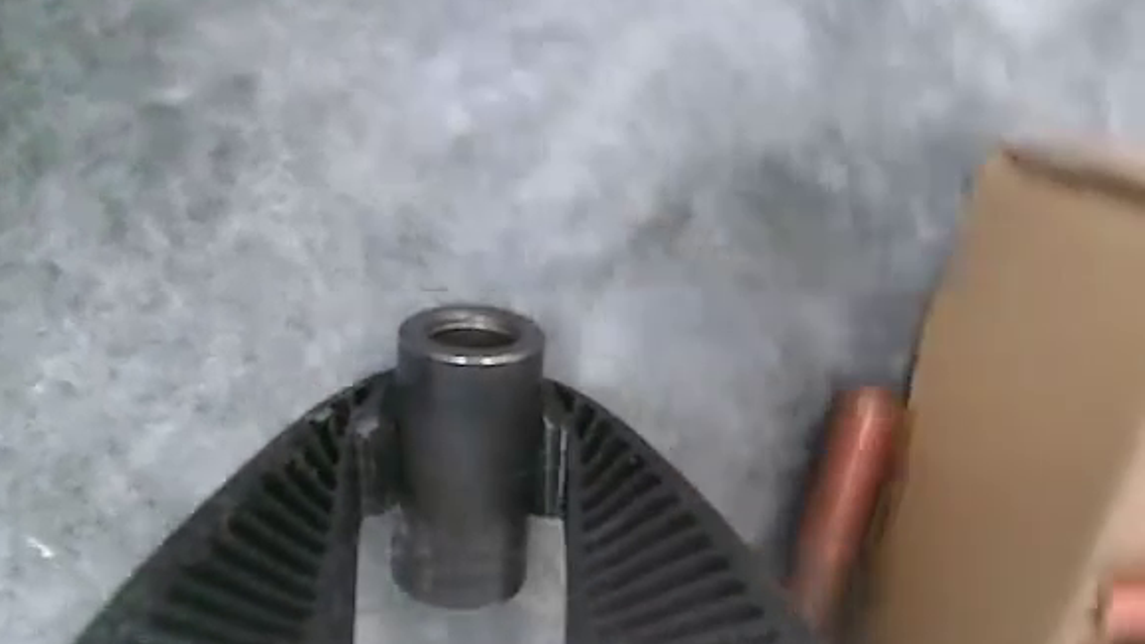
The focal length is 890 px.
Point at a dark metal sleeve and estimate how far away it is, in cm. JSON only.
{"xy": [464, 399], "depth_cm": 10.5}
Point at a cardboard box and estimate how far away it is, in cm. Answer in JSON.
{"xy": [1019, 492], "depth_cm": 10.7}
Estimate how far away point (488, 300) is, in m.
0.12
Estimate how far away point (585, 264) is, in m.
0.12
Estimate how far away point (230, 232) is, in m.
0.11
